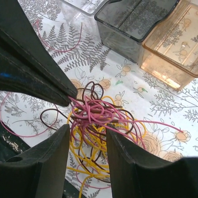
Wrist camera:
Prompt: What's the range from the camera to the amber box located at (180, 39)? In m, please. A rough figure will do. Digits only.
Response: 0.28

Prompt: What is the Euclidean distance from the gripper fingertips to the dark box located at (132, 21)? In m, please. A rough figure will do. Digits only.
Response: 0.24

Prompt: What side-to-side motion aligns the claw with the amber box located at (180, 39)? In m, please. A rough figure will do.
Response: right by 0.15

